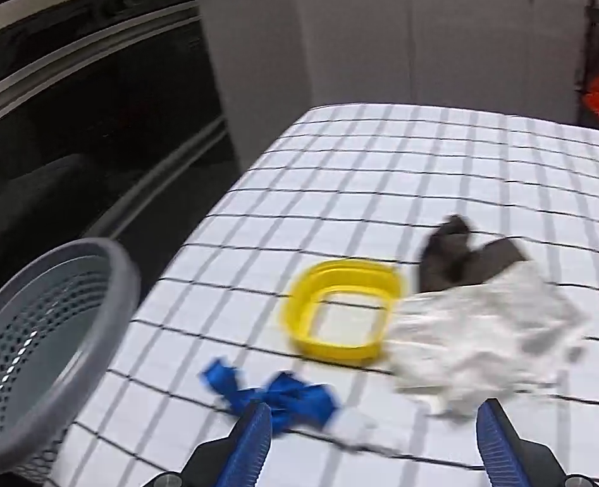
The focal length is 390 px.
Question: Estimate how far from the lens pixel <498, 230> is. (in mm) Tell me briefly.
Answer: Close to 286 millimetres.

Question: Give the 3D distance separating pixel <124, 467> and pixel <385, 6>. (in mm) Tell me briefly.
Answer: Looks like 1262 millimetres.

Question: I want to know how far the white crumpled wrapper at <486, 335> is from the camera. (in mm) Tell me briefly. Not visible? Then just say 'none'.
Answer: Around 171 millimetres.

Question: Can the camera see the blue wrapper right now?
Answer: yes

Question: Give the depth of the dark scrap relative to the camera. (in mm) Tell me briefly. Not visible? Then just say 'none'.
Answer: 215 millimetres or so.

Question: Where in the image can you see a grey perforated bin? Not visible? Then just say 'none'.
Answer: <54, 291>

